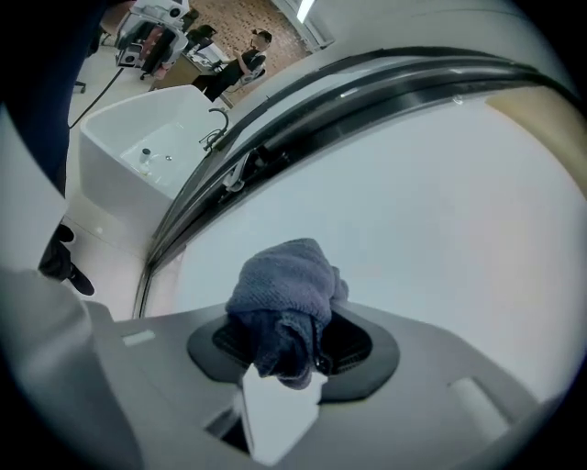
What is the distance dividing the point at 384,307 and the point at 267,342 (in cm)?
8.2

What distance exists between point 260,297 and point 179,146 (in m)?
1.74

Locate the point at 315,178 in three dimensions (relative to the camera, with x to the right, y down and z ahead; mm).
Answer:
(32, -76, 192)

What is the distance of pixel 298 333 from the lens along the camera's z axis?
68 millimetres

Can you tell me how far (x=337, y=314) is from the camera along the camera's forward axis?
3.00 inches

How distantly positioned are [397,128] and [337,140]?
0.10 m

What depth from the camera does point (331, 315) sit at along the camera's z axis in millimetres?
80

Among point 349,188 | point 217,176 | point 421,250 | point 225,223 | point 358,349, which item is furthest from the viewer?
point 217,176

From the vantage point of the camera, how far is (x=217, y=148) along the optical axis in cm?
156.8

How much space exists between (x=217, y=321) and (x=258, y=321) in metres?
0.02

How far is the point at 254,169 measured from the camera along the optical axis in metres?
0.27

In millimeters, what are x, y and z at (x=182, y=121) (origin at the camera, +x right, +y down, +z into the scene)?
(-1241, -1226, 1045)

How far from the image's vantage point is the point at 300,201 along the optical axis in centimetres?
18.7

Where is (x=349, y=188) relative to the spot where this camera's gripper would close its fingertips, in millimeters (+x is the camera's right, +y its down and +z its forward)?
(72, -102, 43)

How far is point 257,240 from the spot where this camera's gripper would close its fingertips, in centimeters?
10.9

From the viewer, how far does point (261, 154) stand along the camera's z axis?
10.41 inches

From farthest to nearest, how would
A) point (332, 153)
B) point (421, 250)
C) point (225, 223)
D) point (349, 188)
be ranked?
1. point (225, 223)
2. point (332, 153)
3. point (349, 188)
4. point (421, 250)

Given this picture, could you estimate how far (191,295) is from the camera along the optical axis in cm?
23.9

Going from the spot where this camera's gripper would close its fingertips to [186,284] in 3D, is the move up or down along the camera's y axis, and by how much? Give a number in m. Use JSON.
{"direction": "down", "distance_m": 0.076}

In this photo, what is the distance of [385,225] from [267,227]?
15.0cm

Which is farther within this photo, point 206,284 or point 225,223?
point 225,223

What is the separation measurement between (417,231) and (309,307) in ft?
0.33

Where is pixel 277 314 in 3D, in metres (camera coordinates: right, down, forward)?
(-0.009, 0.046, 0.070)

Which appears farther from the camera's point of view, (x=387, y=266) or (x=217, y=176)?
(x=217, y=176)

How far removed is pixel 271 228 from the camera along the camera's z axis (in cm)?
19.4

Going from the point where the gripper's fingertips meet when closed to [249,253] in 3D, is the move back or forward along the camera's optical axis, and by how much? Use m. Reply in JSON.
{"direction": "forward", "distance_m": 0.086}

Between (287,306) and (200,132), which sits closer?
(287,306)
